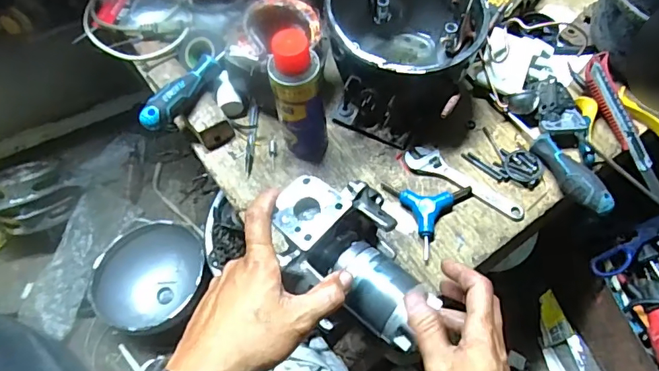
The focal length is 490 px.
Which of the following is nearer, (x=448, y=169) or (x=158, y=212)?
(x=448, y=169)

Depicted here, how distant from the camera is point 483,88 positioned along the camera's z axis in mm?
607

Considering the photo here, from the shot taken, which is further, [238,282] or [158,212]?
[158,212]

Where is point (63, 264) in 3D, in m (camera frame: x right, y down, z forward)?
(-0.425, 0.125, 0.832)

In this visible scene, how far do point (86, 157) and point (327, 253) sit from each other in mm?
704

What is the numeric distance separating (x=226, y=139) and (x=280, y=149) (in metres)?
0.067

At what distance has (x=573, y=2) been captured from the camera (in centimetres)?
69.6

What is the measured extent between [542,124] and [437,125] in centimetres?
12.6

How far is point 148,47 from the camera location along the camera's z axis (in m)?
0.642

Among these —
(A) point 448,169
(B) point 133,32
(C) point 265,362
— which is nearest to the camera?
(C) point 265,362

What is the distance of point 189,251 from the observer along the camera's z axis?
34.66 inches

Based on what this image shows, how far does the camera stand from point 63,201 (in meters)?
0.869

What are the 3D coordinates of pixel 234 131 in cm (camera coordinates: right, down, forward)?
(-11.5, -6.7, 60.8)

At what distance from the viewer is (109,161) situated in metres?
0.948

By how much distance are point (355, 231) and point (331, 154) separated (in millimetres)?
146

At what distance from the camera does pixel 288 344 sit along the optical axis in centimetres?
36.8

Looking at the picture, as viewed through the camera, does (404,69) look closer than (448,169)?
Yes

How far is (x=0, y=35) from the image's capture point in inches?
31.16

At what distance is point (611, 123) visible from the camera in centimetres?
57.0

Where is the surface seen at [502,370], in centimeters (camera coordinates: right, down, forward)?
(13.0, 13.8, 36.2)

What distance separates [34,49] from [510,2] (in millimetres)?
729

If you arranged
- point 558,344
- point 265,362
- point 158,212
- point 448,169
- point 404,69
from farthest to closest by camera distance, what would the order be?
point 158,212 > point 558,344 > point 448,169 > point 404,69 > point 265,362

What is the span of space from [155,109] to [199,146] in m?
0.071
